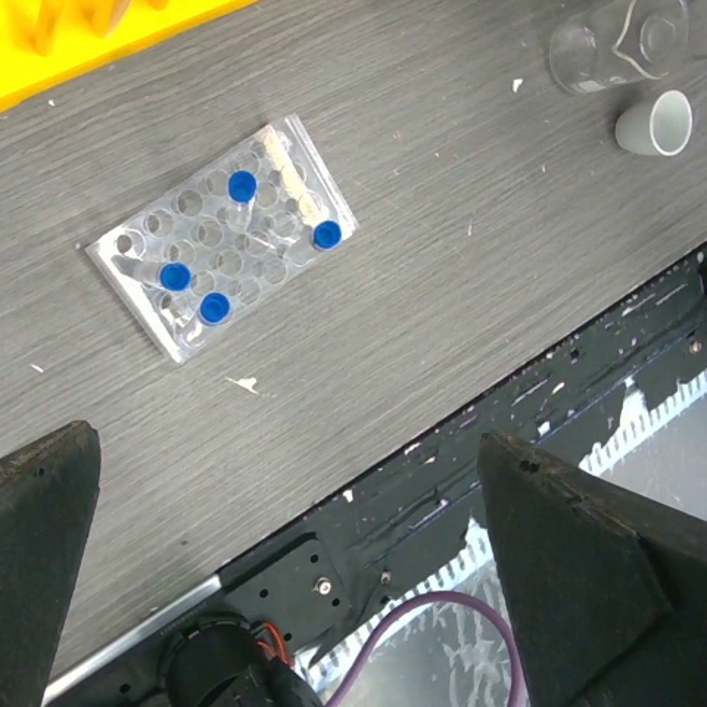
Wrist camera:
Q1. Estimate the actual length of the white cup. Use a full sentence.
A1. Taking its longest dimension, the white cup measures about 5.3 cm.

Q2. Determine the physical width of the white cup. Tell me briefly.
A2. Measured across, the white cup comes to 3.7 cm.

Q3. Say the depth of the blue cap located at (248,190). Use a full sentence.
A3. The scene depth at the blue cap located at (248,190) is 29.3 cm.

